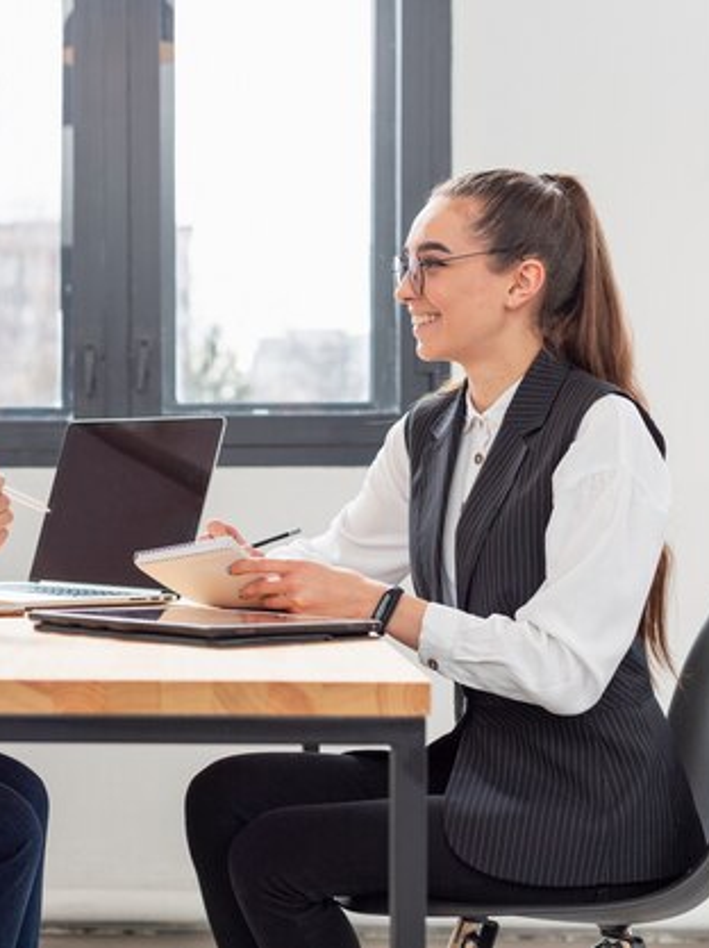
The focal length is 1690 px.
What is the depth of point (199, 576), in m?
1.924
